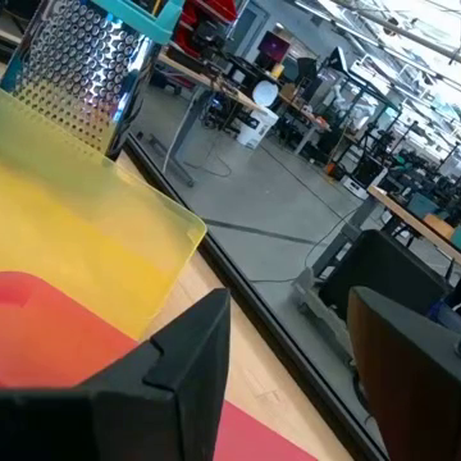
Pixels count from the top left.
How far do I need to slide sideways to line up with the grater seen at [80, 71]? Left by 17.8 cm.
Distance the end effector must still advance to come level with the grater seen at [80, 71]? Around 34.5 cm.
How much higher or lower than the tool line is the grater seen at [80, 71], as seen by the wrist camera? Up by 6.3 cm.
